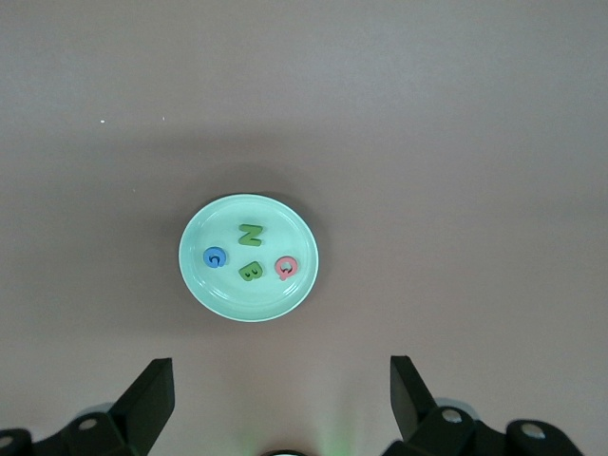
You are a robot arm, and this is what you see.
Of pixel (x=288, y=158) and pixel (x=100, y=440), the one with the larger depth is pixel (x=288, y=158).
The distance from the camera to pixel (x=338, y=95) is 19 inches.
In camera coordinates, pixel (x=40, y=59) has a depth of 18 inches.
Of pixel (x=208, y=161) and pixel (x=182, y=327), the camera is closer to pixel (x=208, y=161).
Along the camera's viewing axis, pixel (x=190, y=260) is 21 inches out.
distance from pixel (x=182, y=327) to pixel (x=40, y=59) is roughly 16 inches
